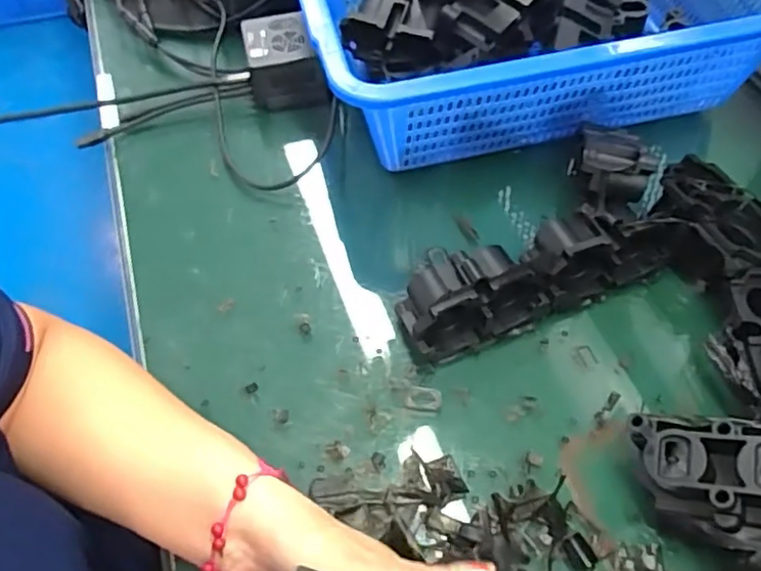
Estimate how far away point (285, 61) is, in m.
0.570
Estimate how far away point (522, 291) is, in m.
0.424
